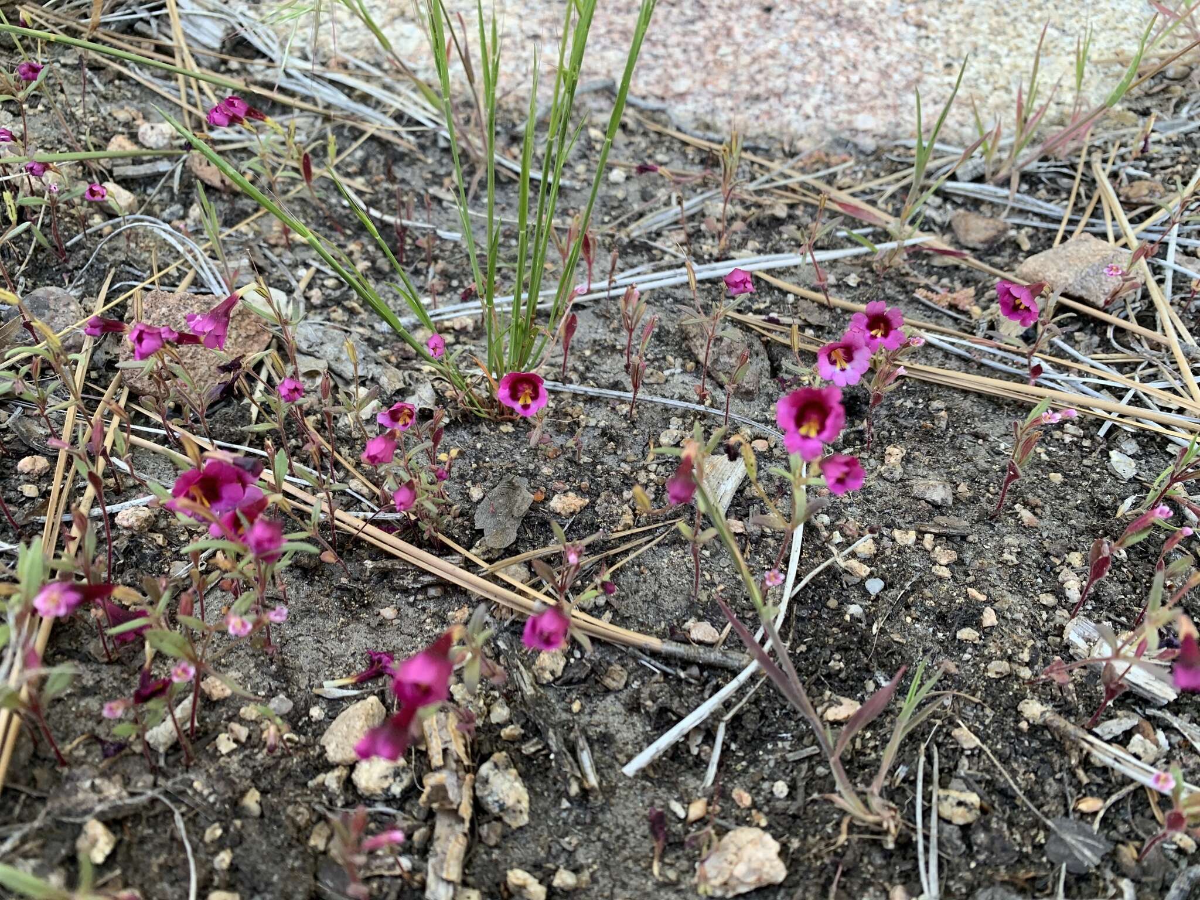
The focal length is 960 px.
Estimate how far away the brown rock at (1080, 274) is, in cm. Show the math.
Edge pixels: (1031, 256), (1121, 287)
True span ≈ 3.2 cm
Span in pixels = √((1121 − 1031)² + (287 − 256)²) = 95 px
Distance = focal length × true span / span in pixels = 960 × 3.2 / 95 = 32.3 cm
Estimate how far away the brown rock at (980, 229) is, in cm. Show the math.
Edge pixels: (950, 220), (1005, 234)
True span ≈ 2.1 cm
Span in pixels = √((1005 − 950)² + (234 − 220)²) = 57 px
Distance = focal length × true span / span in pixels = 960 × 2.1 / 57 = 35.4 cm
